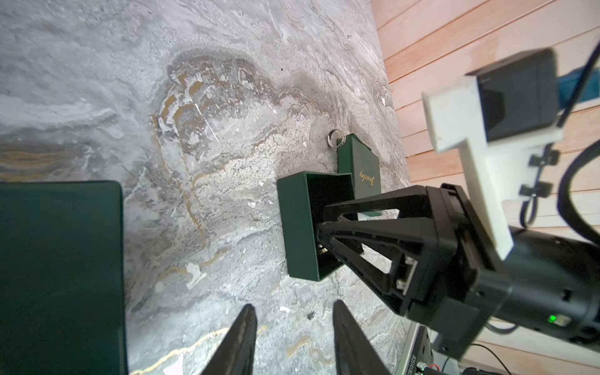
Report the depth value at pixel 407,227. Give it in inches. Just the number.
4.9
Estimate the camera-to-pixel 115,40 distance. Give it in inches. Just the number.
4.5
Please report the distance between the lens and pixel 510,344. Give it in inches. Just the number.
20.0
